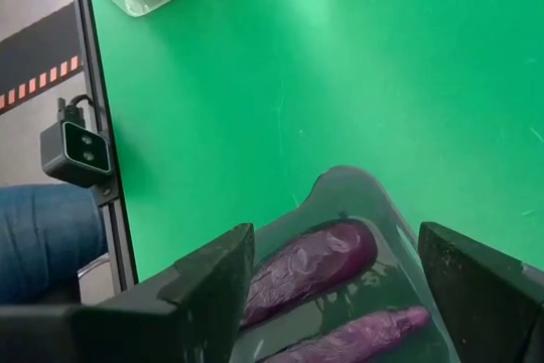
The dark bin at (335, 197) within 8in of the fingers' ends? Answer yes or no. Yes.
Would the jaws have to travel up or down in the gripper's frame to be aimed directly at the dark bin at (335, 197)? Down.
